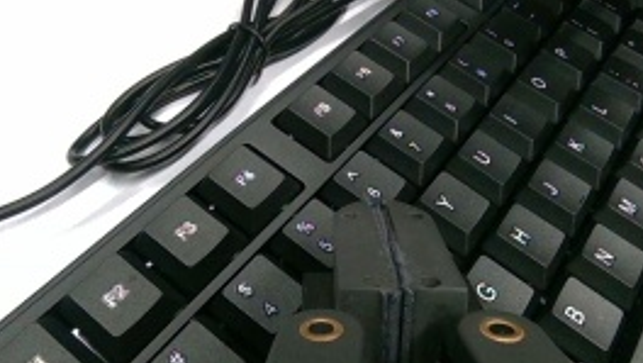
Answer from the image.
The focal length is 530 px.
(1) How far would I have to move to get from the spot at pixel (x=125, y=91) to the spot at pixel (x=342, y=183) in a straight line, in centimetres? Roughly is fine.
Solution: Approximately 7 cm.
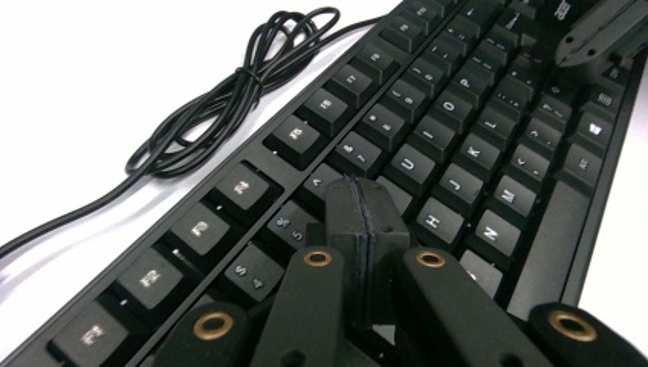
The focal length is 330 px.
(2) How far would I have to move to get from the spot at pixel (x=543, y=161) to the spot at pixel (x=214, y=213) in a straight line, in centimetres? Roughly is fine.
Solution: Approximately 13 cm.
